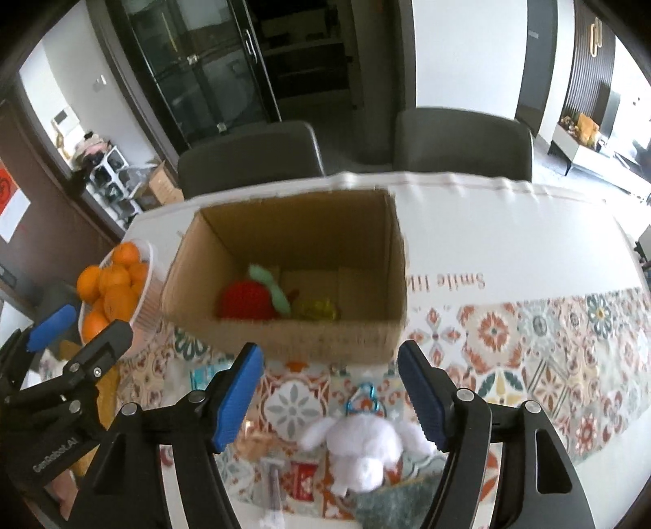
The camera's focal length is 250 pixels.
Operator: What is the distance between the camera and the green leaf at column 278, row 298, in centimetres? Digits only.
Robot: 30.1
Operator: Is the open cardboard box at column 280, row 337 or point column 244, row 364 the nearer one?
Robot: point column 244, row 364
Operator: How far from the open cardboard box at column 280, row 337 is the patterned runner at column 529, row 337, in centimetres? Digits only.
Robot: 34.4
